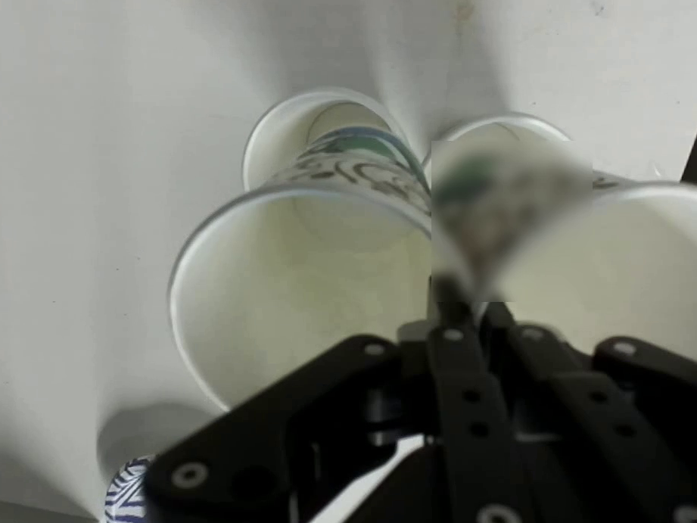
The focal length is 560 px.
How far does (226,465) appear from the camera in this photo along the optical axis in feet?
0.286

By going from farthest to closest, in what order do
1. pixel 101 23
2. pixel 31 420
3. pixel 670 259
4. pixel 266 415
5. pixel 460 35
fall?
pixel 31 420
pixel 101 23
pixel 460 35
pixel 670 259
pixel 266 415

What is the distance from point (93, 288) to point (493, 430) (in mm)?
448

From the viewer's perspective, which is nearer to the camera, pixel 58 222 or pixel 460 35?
pixel 460 35

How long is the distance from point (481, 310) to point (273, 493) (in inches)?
3.15

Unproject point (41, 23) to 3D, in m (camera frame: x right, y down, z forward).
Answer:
(-0.221, -0.171, 0.404)

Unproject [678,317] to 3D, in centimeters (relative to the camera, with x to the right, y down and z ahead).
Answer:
(10.7, 1.8, 17.8)

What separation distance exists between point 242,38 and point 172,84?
0.204 feet

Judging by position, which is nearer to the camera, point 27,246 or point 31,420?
point 27,246

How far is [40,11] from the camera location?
0.401 m

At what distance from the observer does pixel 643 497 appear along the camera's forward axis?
72 mm

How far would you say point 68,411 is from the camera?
0.514 metres

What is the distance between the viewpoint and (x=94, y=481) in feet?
1.760

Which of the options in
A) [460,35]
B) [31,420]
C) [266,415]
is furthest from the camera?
[31,420]

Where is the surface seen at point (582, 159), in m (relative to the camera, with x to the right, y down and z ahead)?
(0.163, -0.071, 0.386)

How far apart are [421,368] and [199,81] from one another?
34.3 centimetres

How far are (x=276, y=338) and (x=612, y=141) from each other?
0.968 ft

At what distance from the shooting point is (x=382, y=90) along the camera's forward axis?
0.388m

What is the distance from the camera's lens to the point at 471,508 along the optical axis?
0.070m

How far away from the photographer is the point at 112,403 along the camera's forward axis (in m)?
0.504

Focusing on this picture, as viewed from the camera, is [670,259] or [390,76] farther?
[390,76]

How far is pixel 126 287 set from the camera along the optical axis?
1.526 feet

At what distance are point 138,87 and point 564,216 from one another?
1.181ft
